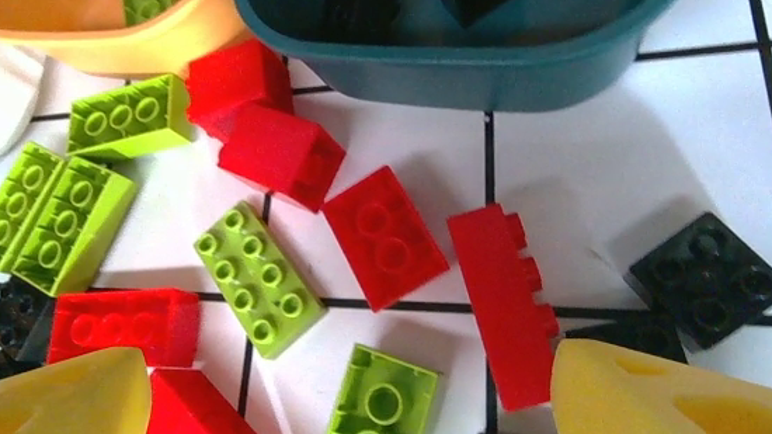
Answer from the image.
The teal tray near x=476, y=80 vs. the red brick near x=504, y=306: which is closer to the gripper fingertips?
the red brick
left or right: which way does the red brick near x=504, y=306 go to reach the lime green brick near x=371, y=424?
left
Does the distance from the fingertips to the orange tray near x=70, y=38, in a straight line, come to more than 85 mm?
yes
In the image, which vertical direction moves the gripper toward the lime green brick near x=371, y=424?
down
